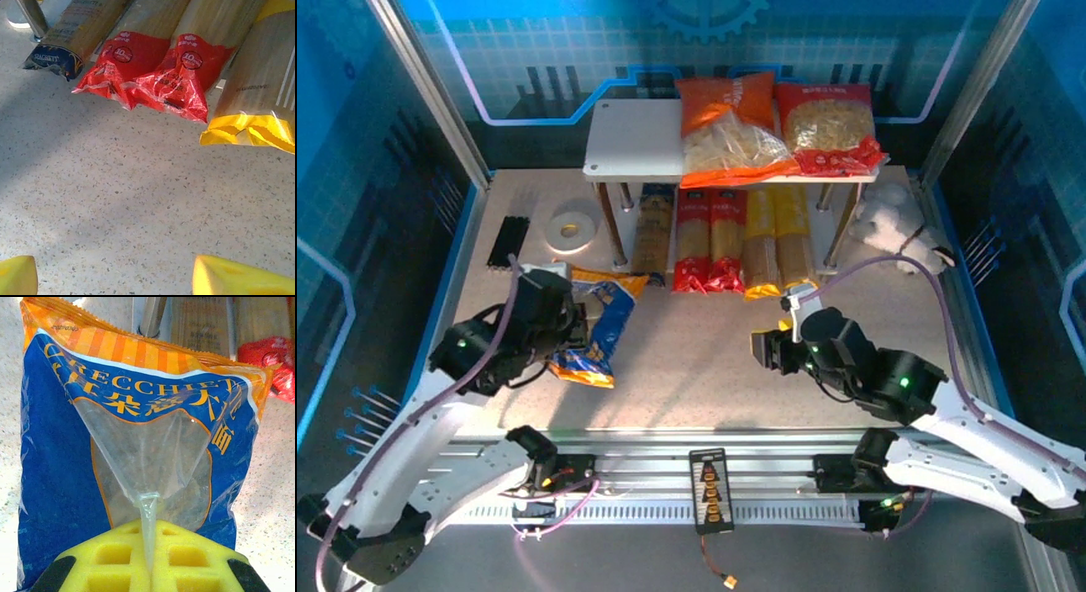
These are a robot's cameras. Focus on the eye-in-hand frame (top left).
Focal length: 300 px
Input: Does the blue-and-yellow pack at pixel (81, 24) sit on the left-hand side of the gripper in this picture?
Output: Yep
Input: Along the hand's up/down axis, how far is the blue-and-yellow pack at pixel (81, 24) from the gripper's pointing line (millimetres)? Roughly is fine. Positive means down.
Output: -61
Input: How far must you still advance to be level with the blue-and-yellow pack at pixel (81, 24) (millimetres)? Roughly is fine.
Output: 332
